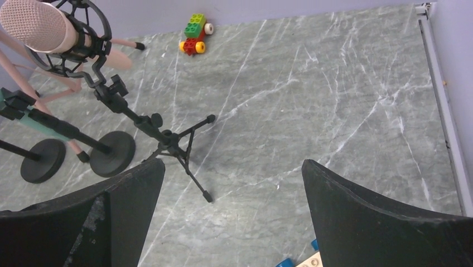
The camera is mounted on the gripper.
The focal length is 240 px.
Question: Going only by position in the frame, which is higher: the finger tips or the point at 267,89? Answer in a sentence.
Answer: In the frame, the point at 267,89 appears higher than the finger tips.

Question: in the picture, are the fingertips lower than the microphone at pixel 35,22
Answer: Yes.

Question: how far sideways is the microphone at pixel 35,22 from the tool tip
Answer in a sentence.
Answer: With respect to the gripper tips, the lateral displacement of the microphone at pixel 35,22 is 19 cm left.

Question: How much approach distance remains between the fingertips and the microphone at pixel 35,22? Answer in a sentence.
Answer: Looking down the gripper's axis, the fingertips are behind the microphone at pixel 35,22 by 14 cm.

